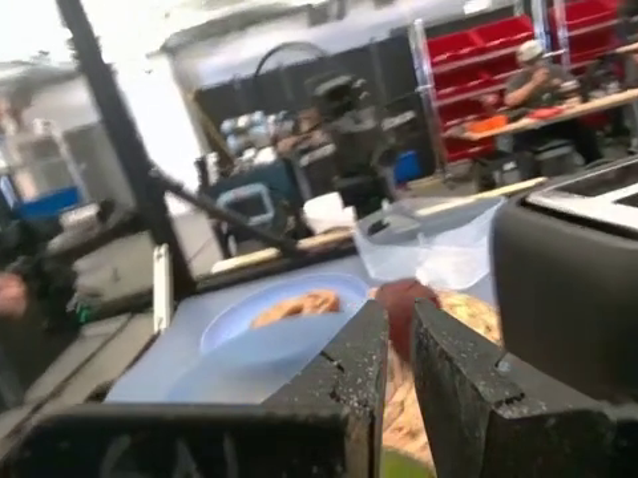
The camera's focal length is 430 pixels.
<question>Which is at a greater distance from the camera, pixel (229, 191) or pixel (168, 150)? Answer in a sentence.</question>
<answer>Pixel (168, 150) is further.</answer>
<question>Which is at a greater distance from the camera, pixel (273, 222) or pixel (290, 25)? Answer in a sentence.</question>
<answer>Pixel (290, 25) is further.</answer>
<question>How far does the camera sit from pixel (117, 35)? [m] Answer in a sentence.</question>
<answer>Pixel (117, 35) sits about 4.31 m away.</answer>
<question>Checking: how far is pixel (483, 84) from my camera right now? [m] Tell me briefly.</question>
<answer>3.84 m.</answer>
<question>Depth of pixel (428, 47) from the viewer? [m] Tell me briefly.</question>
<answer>Maybe 3.89 m.</answer>
